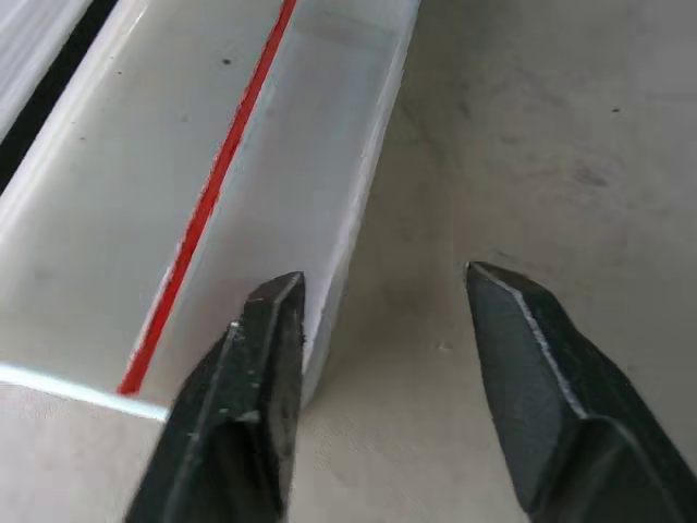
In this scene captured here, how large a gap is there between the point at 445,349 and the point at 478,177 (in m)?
0.053

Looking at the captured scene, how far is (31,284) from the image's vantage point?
10.8 centimetres

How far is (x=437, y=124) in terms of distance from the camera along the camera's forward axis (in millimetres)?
133

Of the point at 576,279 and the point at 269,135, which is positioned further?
the point at 269,135

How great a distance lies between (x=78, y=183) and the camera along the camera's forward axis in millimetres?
118

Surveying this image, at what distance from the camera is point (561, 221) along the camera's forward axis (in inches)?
4.76

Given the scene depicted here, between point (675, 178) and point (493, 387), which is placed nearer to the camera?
point (493, 387)

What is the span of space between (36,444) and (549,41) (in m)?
0.191

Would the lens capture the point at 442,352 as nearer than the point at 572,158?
Yes

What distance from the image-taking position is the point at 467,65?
141mm

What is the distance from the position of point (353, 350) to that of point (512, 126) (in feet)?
0.280

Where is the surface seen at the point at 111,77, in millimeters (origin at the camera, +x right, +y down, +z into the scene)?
(-72, -56, 128)

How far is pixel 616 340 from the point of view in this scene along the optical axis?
0.351 ft

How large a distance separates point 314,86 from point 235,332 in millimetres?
99

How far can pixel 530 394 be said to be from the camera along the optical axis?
7.1 centimetres

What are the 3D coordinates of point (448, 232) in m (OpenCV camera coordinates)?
(0.027, -0.008, 0.119)

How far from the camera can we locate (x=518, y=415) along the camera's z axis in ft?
0.253

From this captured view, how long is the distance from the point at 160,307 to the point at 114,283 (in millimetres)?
14

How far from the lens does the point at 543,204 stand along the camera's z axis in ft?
0.404

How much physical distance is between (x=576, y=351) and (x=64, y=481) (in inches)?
4.37

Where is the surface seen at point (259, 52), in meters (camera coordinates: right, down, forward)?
(-0.029, -0.067, 0.136)
